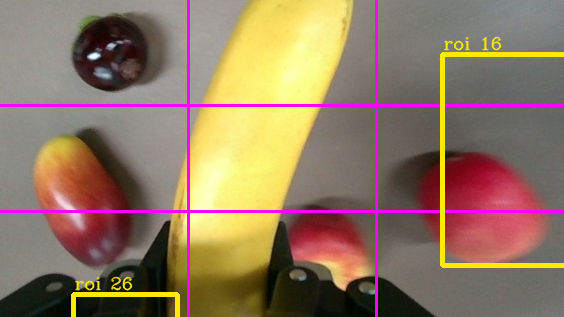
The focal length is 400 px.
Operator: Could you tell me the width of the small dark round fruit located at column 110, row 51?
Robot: 6 centimetres
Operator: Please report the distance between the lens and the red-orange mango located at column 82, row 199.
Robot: 33 centimetres
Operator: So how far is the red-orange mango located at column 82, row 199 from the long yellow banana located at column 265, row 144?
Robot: 26 centimetres
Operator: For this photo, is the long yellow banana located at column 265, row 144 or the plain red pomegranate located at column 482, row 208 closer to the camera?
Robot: the long yellow banana
